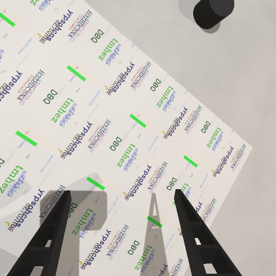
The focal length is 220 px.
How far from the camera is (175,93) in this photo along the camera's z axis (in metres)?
0.222

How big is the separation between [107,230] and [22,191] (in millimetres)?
82

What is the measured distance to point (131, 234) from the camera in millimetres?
204

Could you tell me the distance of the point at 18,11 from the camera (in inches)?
6.79

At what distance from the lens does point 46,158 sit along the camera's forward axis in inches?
7.03

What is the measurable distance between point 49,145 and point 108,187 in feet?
0.211

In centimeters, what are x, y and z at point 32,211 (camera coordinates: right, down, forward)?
(-8.7, 6.1, 17.4)

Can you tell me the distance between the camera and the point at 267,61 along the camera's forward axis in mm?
264

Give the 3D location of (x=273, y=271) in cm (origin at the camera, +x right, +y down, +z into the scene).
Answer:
(15.8, 15.6, 26.4)

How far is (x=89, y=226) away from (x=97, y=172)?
49mm

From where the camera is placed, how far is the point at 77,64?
18.9 cm

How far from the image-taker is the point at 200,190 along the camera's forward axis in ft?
0.756

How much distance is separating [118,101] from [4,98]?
3.74 inches

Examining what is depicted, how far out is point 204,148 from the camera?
0.764ft

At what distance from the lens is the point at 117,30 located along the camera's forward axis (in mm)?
201

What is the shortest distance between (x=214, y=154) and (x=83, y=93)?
0.150 m

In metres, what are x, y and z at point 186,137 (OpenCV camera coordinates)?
(0.049, 0.000, 0.225)
